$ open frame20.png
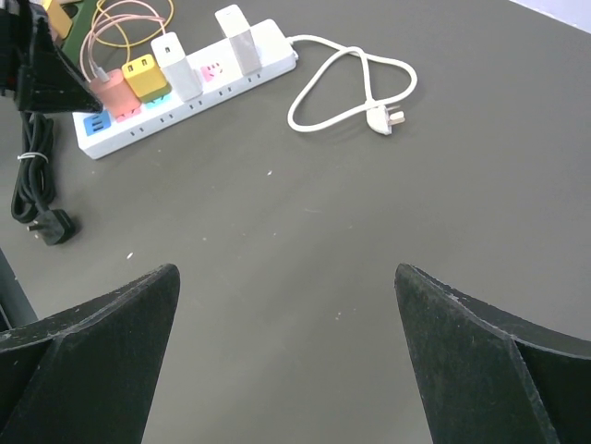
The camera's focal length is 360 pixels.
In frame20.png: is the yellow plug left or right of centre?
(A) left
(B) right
A
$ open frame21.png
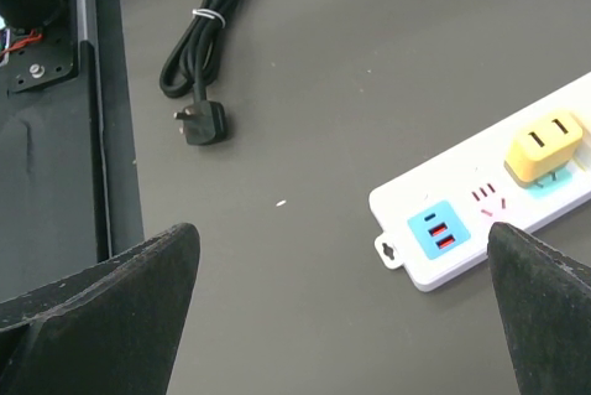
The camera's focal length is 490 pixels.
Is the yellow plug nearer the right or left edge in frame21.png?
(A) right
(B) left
A
